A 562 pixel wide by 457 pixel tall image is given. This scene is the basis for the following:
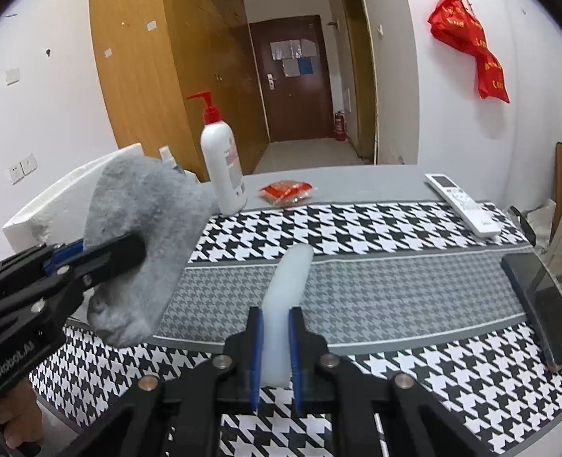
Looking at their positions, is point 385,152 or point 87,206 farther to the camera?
point 385,152

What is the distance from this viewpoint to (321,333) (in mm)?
193

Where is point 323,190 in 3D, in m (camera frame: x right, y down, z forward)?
(0.073, -0.066, 0.413)

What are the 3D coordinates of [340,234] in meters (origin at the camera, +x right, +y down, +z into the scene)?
(0.076, 0.007, 0.304)

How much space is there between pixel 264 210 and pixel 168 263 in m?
0.275

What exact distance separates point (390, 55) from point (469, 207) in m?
1.457

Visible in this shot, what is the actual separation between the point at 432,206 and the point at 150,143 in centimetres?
155.4

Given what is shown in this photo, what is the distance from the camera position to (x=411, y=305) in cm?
19.8

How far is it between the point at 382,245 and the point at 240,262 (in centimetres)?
17.2

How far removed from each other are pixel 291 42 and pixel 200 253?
12.340 ft

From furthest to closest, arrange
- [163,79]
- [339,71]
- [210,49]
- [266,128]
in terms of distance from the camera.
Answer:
[266,128] → [339,71] → [210,49] → [163,79]

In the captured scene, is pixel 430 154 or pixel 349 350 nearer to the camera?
pixel 349 350

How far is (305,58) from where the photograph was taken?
296.3 cm

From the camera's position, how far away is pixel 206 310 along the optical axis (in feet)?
0.760

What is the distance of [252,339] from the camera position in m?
0.088

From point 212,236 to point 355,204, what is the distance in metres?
0.219

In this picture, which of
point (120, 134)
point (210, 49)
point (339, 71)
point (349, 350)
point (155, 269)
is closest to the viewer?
point (155, 269)

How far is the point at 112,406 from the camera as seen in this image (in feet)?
0.145

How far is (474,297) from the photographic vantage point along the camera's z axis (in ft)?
0.611

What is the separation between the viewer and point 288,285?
13.5 cm

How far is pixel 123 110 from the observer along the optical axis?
1.200m

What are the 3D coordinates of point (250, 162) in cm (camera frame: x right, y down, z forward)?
(-33.3, -72.4, 259.9)

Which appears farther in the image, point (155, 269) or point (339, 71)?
point (339, 71)
